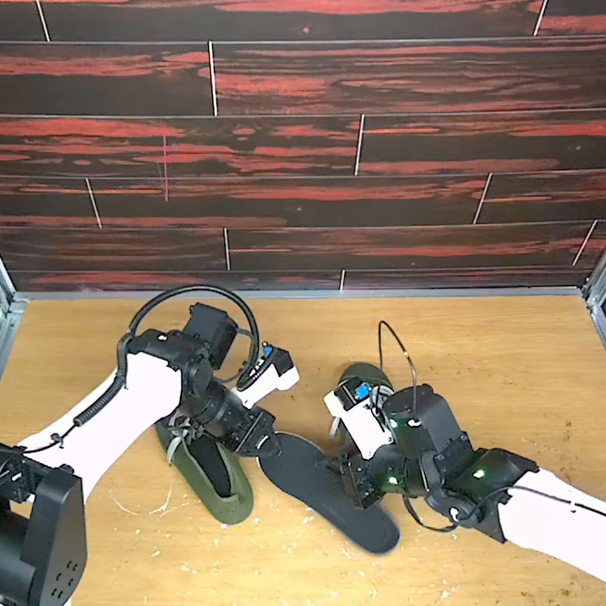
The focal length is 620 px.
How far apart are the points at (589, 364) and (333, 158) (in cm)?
60.1
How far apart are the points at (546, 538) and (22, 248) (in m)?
1.02
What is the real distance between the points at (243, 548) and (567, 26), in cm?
86.4
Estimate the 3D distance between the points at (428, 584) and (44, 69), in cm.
91.7
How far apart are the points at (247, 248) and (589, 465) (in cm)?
68.8
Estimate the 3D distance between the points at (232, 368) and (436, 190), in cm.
53.0
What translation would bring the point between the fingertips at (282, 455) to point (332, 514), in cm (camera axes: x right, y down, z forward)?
6.8, 8.1, 0.1
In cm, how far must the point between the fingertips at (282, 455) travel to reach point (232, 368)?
15.3
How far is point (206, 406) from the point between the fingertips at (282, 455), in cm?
16.0
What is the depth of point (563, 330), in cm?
117.1
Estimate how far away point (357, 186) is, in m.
1.05
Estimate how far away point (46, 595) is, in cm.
48.7
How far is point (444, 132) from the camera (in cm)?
97.2
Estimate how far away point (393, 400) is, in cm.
67.9
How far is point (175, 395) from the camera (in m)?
0.64
